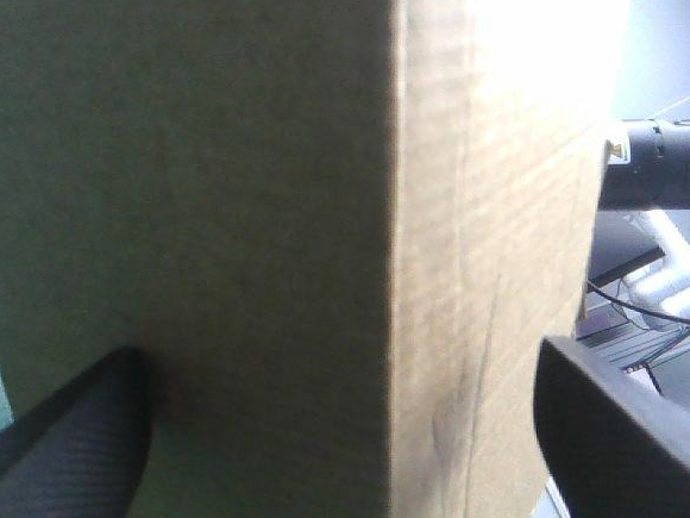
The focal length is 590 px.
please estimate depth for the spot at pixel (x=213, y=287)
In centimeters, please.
Estimated at 10.4 cm.
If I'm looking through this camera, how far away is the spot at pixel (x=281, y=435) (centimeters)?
It's 10.9 cm away.
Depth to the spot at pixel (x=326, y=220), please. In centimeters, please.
I'd say 8.8 cm.
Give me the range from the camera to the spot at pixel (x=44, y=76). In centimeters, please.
The spot at pixel (x=44, y=76) sits about 10.8 cm away.
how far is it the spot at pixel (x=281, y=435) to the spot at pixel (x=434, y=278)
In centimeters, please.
Estimated: 4.0 cm.
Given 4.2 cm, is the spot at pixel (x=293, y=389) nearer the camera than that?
No
